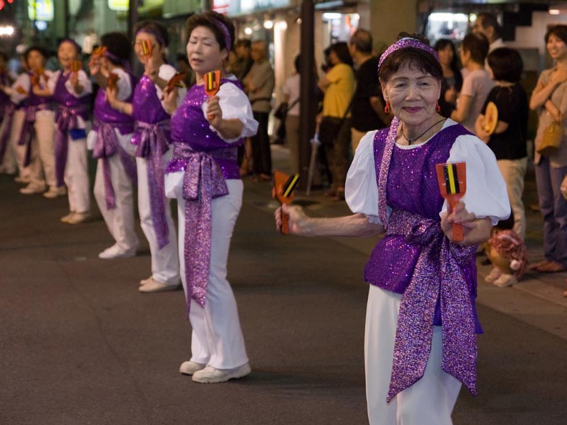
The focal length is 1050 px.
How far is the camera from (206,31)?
5.70m

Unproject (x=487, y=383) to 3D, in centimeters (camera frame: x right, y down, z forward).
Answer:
(112, 94, 580)

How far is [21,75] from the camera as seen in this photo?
49.4 ft

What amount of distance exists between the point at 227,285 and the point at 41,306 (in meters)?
2.41

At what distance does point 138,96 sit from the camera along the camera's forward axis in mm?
7974

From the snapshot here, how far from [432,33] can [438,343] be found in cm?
1403

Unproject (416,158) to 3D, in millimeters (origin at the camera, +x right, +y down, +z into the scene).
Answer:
(442, -180, 3499)

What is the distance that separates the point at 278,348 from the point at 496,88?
127 inches

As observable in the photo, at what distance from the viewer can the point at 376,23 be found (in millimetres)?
16187

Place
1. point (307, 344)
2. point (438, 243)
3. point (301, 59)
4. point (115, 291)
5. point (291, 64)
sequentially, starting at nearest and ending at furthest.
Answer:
point (438, 243) < point (307, 344) < point (115, 291) < point (301, 59) < point (291, 64)

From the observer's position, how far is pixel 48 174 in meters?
14.4

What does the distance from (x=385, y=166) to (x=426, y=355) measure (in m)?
0.65

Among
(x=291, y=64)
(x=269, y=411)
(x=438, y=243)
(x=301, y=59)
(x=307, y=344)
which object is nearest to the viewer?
(x=438, y=243)

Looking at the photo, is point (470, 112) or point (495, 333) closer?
point (495, 333)

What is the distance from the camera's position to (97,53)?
29.0ft

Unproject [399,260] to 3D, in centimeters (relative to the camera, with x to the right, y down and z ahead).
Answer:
(39, 16, 357)

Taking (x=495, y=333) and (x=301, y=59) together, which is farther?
(x=301, y=59)

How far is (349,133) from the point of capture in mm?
13072

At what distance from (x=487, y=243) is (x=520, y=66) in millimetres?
1438

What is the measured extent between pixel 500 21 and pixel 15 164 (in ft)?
27.6

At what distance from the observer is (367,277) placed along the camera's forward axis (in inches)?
145

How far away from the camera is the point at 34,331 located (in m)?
6.99

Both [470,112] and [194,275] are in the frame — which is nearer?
[194,275]
